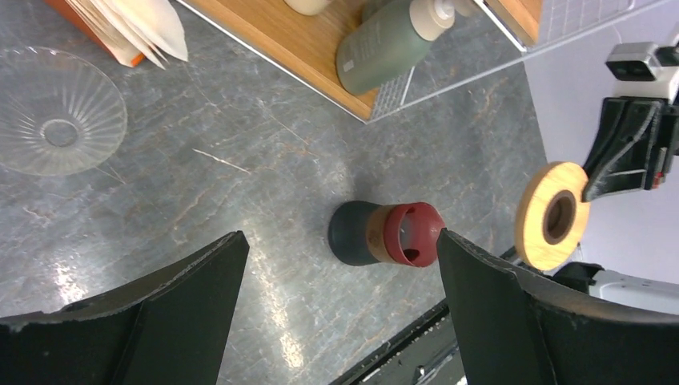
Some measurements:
From the camera's viewpoint, the farther of the surface at 580,216 and the surface at 564,98 is the surface at 564,98.
From the look of it, the surface at 356,218 is 43.1 cm from the camera.
Comparing the surface at 271,188 and the surface at 512,237, the more distant object is the surface at 512,237.
Measured in 3D, the distance from the green pump bottle at 376,49 to the surface at 512,237 is 50.5 cm.
The range from the camera to the green pump bottle at 376,49 is 40.6 cm.
Looking at the surface at 622,266 and the surface at 450,335, the camera sits closer to the surface at 450,335.
The straight-line distance between the surface at 271,188 and the surface at 356,218 is 11.2 cm.
